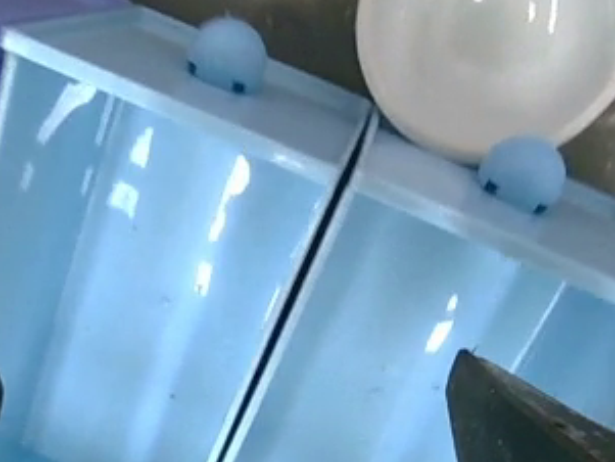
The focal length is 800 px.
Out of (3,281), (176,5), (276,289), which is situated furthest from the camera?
(276,289)

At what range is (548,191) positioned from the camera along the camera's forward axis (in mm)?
185

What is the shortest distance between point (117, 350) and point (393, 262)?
0.323 ft

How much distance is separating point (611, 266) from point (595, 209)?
53 mm

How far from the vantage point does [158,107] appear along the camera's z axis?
6.26 inches

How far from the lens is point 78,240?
0.254 metres

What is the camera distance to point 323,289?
24.4 cm

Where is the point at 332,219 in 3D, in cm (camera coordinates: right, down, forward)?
(0.5, -0.2, 16.4)

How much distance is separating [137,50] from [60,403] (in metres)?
0.144

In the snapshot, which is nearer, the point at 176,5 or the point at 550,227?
the point at 550,227

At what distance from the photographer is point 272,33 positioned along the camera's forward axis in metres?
0.227

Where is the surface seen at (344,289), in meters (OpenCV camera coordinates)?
(0.011, 0.018, 0.243)

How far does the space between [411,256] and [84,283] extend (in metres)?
0.106

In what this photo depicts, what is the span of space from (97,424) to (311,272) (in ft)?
0.476

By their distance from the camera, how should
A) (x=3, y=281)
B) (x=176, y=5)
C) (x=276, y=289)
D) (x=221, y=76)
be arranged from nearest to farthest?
(x=221, y=76)
(x=3, y=281)
(x=176, y=5)
(x=276, y=289)

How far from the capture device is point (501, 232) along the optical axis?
0.160 m

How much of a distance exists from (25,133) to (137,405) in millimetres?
121

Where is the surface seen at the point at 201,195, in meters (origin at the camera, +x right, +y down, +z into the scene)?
(-0.033, -0.011, 0.243)

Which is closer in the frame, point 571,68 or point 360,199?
point 571,68

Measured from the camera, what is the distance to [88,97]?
0.712 feet

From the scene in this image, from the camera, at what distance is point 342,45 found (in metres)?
0.224

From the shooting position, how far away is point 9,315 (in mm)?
222

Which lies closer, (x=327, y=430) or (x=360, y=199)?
(x=360, y=199)
